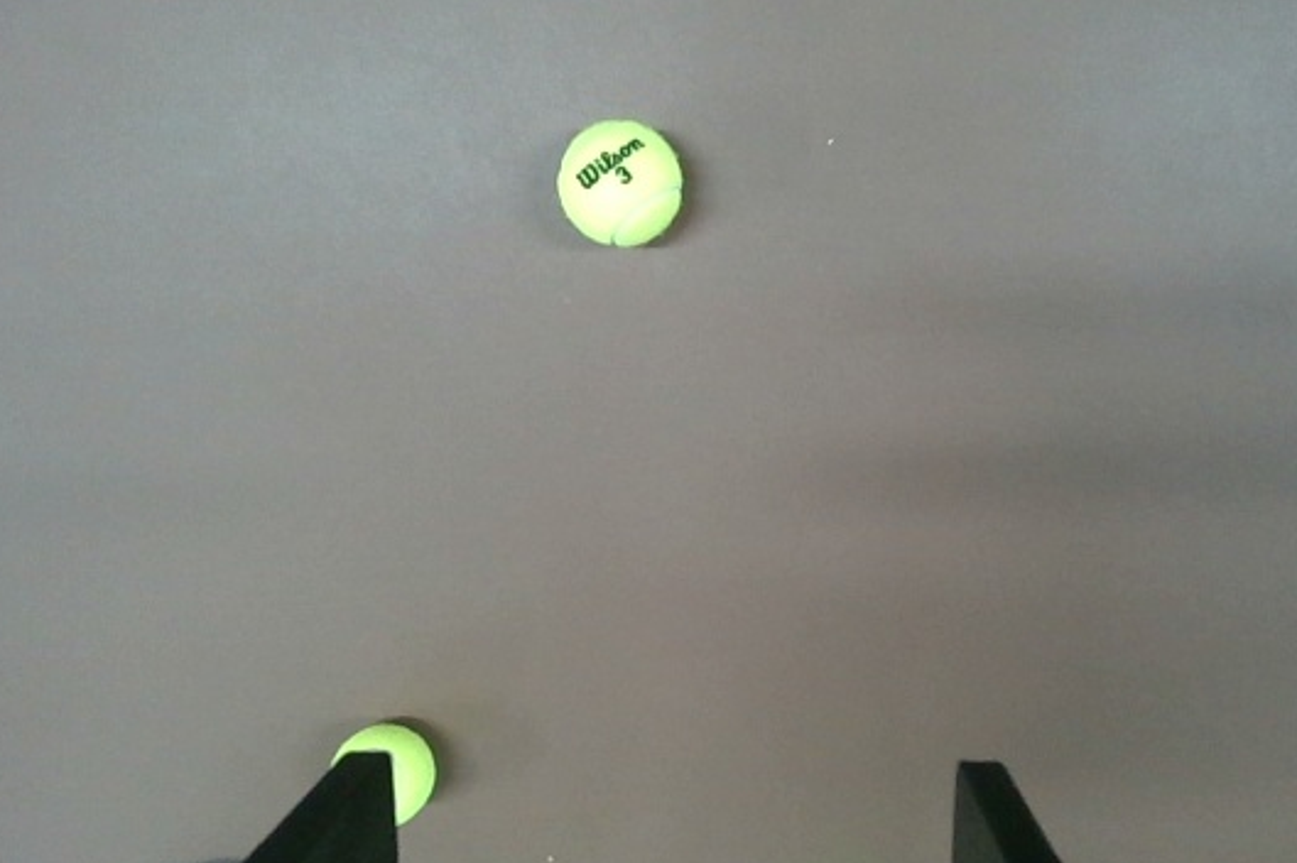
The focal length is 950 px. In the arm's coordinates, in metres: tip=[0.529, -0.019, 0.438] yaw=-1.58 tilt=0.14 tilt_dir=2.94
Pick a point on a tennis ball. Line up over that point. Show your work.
Tennis ball: at (621, 185)
Going straight down, the gripper lands at: (737, 398)
Error right in the image ≈ -0.057 m
Error up in the image ≈ 0.125 m
Image right, in the arm's axes = (cos(yaw), sin(yaw)) = (cos(-1.58), sin(-1.58)) = (-0.009, -1.000)
Image up, in the arm's axes = (-sin(yaw), cos(yaw)) = (1.000, -0.009)
Move = error right × image right + error up × image up = -0.057 × (-0.009, -1.000) + 0.125 × (1.000, -0.009) = (0.126, 0.056) m
New position = tip + move = (0.529, -0.019) + (0.126, 0.056) = (0.655, 0.037) m
Length of the move = √(0.126² + 0.056²) = 0.138 m
Lined up before the move (within 0.02 m)? 0.138 ≥ 0.02, so no
